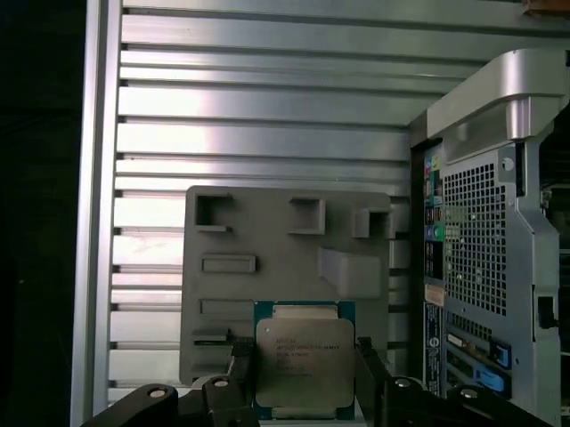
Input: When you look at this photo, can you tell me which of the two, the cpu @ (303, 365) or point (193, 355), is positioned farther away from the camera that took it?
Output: point (193, 355)
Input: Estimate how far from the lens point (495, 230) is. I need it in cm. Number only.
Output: 25.6
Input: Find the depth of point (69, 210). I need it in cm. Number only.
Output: 119.0
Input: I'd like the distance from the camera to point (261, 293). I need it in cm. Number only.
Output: 37.0
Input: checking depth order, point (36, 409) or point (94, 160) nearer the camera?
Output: point (94, 160)
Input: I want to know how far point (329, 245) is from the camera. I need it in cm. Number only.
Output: 37.7
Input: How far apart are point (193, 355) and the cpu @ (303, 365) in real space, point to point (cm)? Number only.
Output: 24.8
